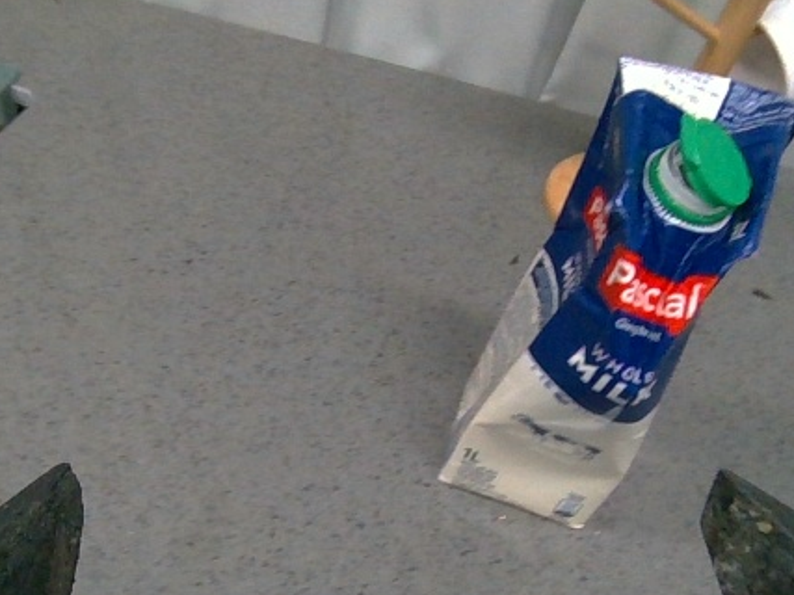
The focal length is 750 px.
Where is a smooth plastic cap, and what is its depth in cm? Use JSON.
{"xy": [716, 175], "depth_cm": 23.1}
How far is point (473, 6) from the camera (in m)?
0.599
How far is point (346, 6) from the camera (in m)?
0.637
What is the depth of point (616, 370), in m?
0.256
